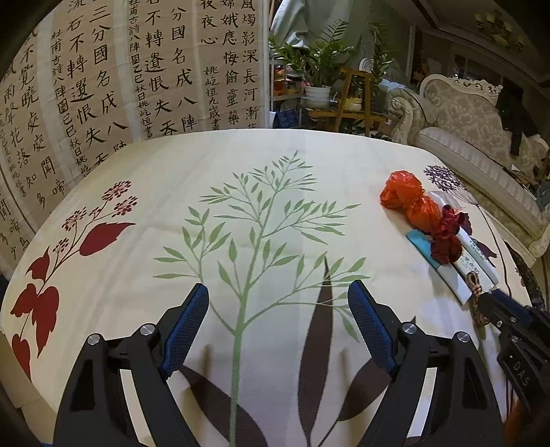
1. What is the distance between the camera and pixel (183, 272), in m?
approx. 0.159m
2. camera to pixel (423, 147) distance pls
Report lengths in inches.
approx. 46.3in
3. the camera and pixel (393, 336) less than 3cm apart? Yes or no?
no
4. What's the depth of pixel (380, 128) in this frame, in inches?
approx. 85.4in
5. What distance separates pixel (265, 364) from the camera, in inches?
approx. 4.4in
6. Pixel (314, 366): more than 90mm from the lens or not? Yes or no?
yes
